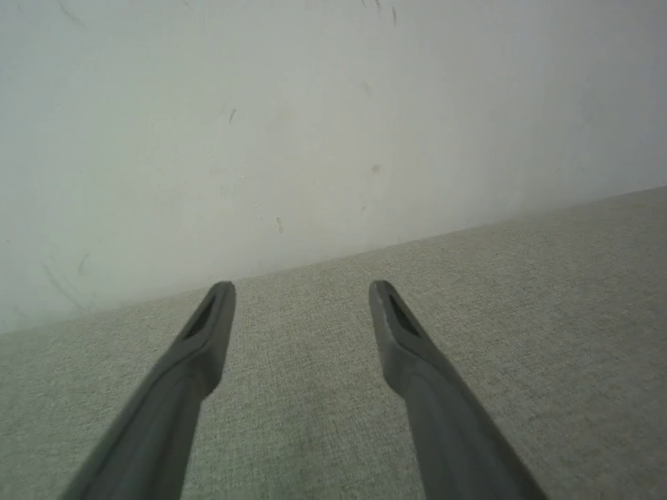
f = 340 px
Estimate depth: the pale wall near (218, 139). Tell me briefly. The depth is 33.3cm.
What is the distance between the camera and point (319, 362)? Tell me briefly. Close to 18.7cm.
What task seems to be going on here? No clear task can be seen, as the open gripper just faces a plain fabric-like surface and a wall.
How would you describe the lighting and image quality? Dim lighting, slightly soft and grainy
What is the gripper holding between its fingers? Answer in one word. Nothing
Which of point (26, 46) and point (56, 387) is the camera farther from? Tell me briefly. The more distant is point (26, 46).
